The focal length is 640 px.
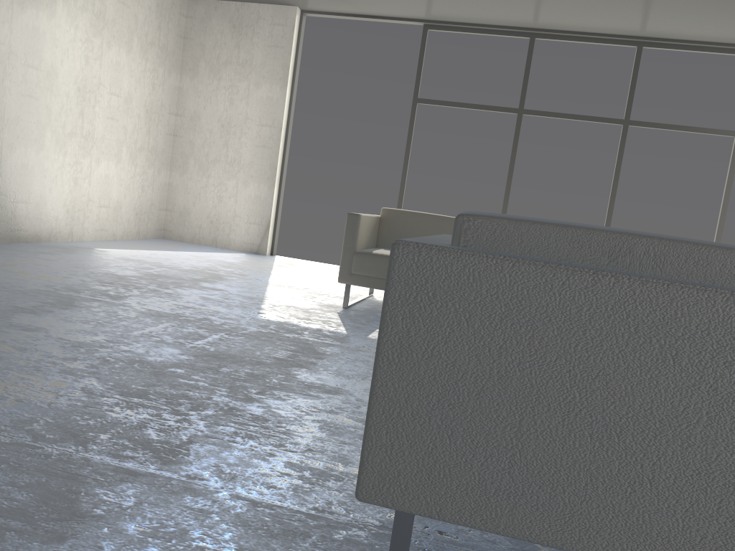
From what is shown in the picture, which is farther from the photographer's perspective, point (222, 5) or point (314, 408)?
point (222, 5)

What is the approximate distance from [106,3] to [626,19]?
4.37 meters

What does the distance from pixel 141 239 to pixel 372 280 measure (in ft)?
11.3

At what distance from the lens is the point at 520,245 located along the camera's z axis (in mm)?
1025

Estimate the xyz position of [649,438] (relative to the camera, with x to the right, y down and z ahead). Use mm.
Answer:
(418, 242, 942)

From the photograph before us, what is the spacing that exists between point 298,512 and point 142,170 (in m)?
5.57

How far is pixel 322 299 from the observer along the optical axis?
13.7 feet

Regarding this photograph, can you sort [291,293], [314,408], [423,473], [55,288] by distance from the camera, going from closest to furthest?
[423,473] < [314,408] < [55,288] < [291,293]

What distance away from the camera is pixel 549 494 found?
98cm

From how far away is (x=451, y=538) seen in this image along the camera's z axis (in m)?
1.29

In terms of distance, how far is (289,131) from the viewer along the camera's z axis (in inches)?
258

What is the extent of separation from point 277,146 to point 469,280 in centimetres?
572

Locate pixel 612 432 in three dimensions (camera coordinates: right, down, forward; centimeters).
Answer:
(37, 24, 95)

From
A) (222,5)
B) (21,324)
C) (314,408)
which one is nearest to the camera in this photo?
(314,408)

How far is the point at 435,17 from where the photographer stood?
19.8 feet

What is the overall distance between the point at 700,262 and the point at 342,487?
35.3 inches

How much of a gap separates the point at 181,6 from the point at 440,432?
653 centimetres

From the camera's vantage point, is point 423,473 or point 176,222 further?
point 176,222

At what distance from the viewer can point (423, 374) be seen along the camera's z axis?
1.01 meters

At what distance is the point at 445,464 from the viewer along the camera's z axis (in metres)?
1.01

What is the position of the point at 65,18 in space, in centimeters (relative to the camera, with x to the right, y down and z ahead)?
(-233, -199, 492)

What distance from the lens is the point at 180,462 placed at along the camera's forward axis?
1.46m

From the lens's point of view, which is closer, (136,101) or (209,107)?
(136,101)
